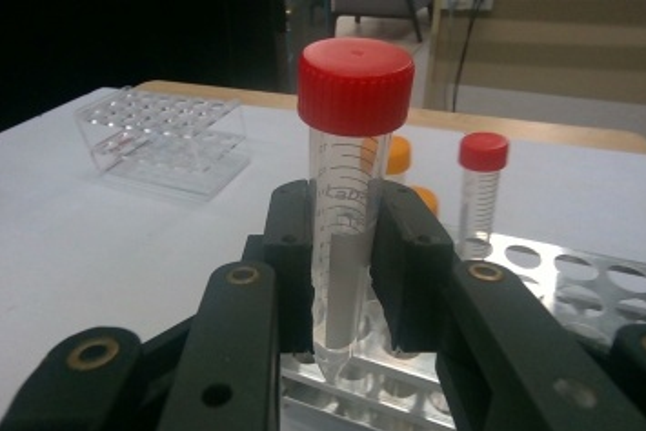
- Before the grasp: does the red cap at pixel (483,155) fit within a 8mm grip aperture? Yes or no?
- no
